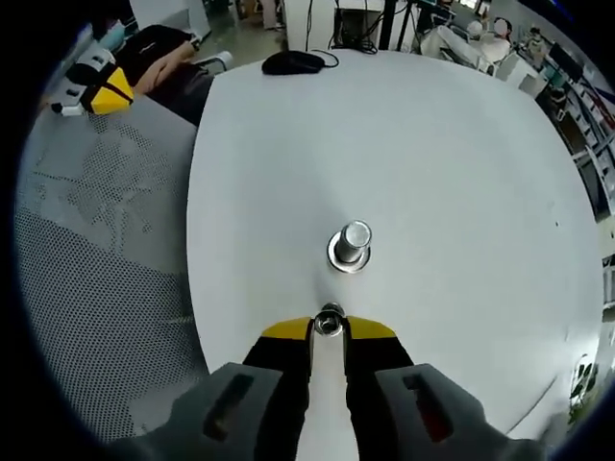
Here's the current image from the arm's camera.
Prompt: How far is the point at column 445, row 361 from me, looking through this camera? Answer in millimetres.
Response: 148 millimetres.

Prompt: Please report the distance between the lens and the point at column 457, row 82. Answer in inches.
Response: 11.6 inches.

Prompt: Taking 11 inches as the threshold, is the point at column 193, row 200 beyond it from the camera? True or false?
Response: False.

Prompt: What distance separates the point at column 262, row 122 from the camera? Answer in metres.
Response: 0.241 metres.

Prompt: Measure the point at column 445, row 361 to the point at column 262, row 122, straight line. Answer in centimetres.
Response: 36.4 centimetres.

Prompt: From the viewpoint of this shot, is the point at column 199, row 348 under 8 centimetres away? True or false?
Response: False.

